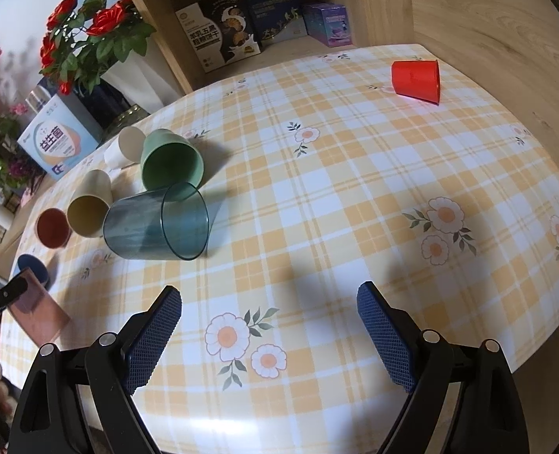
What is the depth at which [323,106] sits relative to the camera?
0.300 metres

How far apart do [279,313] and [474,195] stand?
0.212 meters

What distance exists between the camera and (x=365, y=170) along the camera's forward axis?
22.5 centimetres

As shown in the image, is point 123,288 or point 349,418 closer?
point 349,418

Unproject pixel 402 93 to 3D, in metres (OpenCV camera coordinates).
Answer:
(0.177, -0.188, 0.274)

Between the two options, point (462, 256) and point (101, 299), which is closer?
point (462, 256)

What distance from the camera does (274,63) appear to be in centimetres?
48.8

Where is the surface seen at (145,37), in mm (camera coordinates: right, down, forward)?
(-237, -344, 287)

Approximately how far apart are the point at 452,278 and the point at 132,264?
312 millimetres

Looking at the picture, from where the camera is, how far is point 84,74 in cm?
30.6

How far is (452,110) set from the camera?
0.244m

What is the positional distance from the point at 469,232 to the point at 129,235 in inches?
11.64

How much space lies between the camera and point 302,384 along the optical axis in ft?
0.467

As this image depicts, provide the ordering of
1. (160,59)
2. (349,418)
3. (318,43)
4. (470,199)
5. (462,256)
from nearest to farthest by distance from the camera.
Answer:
(349,418) → (462,256) → (470,199) → (160,59) → (318,43)

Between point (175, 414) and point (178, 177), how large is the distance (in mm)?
260

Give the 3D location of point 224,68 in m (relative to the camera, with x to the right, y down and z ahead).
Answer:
(-0.146, -0.440, 0.557)

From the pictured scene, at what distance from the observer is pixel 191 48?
486mm

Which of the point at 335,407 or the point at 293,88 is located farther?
the point at 293,88

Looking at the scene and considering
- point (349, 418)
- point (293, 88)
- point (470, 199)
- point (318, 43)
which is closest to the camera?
point (349, 418)

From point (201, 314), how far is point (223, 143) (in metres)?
0.222

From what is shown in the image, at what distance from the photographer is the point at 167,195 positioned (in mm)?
184

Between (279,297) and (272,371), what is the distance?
0.057 metres

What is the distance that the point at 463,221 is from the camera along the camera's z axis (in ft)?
0.559
